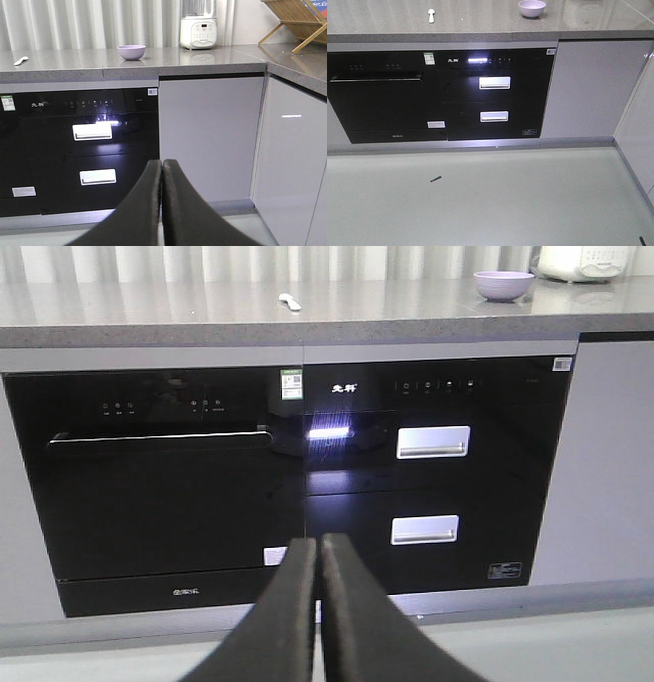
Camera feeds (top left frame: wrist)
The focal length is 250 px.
Compute the depth of the spot at pixel (285, 222) in camera coordinates. Answer in a sentence.
Answer:
Seen from the camera, the spot at pixel (285, 222) lies at a depth of 1002 millimetres.
How much distance lies between the spot at pixel (119, 196) and the white appliance at (199, 29), point to point? Answer in a sentence.
Answer:
The direct distance between the spot at pixel (119, 196) and the white appliance at (199, 29) works out to 974 millimetres.
Looking at this photo, what's the depth of the white appliance at (199, 29)? Answer in a sentence.
Answer:
The depth of the white appliance at (199, 29) is 1394 millimetres.
I want to know how far the spot at pixel (289, 44) is from the camera. Answer in a sentence.
Answer:
The camera depth at the spot at pixel (289, 44) is 1568 millimetres.
Could you estimate how far the spot at pixel (316, 230) is from the camera? Answer in a sentence.
Answer:
The spot at pixel (316, 230) appears at a camera distance of 813 millimetres.
From this vantage point, how far off is the spot at pixel (11, 149)? Answer in a sentence.
Answer:
The spot at pixel (11, 149) sits 1110 millimetres from the camera.
